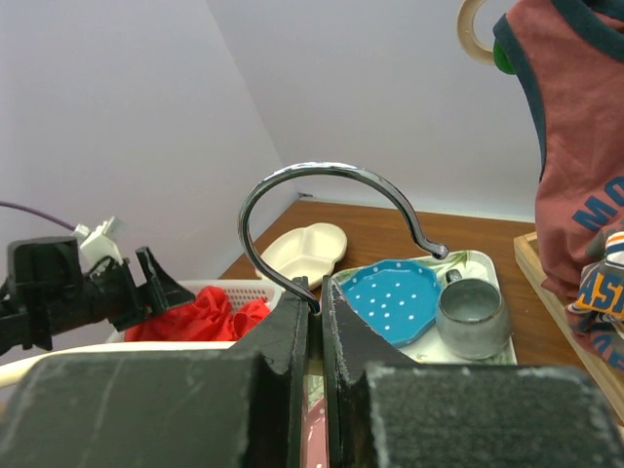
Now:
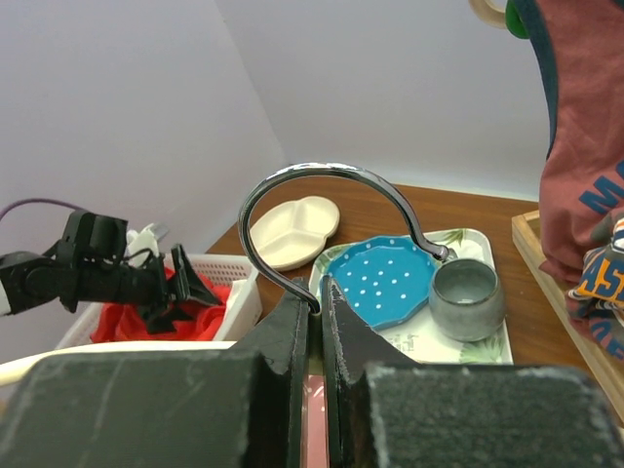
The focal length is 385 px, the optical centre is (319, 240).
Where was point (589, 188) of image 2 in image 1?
[581, 207]
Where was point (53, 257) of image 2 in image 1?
moved
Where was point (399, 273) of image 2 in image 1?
[406, 295]
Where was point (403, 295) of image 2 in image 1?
[411, 316]
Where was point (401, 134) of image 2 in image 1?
[404, 161]
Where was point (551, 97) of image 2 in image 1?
[539, 125]
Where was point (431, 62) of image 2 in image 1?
[430, 95]
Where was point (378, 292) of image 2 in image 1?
[387, 314]
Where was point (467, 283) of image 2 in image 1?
[472, 302]
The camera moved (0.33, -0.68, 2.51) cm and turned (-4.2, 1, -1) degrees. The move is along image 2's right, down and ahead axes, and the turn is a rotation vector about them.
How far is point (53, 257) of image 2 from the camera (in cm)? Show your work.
In image 1: it moved, so can't triangulate
Depth by eye ≈ 47.4 cm
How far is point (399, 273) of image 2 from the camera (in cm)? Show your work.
In image 1: (406, 295)
Lens distortion: small
Without the rotation = (406, 295) rotated by (4.2, -1, 1) degrees = (398, 268)
Disparity in y = 268 - 273 = -5 px, too small to triangulate
Depth by eye ≈ 63.4 cm
